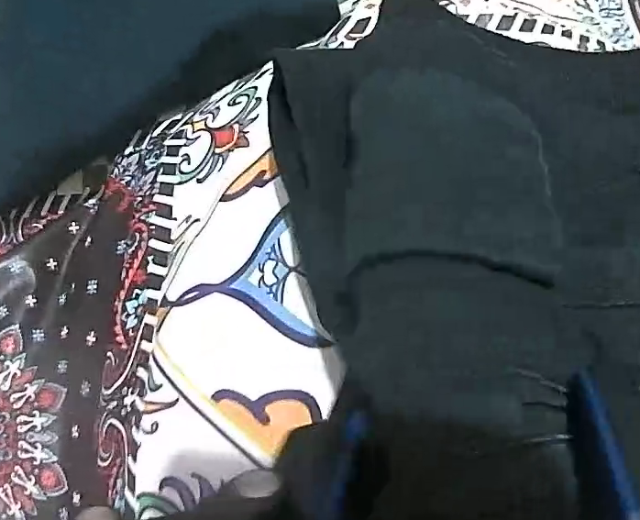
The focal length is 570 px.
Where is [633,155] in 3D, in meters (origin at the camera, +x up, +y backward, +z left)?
(0.030, -0.138, -0.086)

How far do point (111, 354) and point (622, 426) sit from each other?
0.174 m

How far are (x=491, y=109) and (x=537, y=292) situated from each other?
51 mm

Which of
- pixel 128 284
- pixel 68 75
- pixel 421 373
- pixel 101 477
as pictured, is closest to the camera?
pixel 421 373

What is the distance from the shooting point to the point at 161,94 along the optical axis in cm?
24.1

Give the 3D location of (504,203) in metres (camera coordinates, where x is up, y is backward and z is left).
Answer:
(0.013, -0.125, -0.042)

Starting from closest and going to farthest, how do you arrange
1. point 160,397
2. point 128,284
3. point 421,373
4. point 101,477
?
1. point 421,373
2. point 160,397
3. point 101,477
4. point 128,284

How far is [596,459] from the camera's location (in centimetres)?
8.1

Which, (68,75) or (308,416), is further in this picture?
(68,75)

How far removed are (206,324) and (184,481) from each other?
0.045 meters

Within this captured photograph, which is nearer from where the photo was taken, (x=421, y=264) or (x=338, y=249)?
(x=421, y=264)

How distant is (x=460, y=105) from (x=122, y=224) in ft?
0.519

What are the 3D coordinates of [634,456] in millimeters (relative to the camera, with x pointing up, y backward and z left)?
(-32, -74, -47)

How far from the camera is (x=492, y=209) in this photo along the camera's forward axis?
0.124 meters

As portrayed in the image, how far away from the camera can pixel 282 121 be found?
175 millimetres

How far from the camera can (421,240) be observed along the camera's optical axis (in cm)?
12.1

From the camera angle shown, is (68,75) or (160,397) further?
(68,75)

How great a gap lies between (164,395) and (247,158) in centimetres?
8.4

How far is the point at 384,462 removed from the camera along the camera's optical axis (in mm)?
99

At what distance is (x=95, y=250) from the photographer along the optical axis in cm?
24.2

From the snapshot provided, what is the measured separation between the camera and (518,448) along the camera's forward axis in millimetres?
96

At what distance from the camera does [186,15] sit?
0.239m

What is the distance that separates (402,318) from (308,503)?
0.154 ft
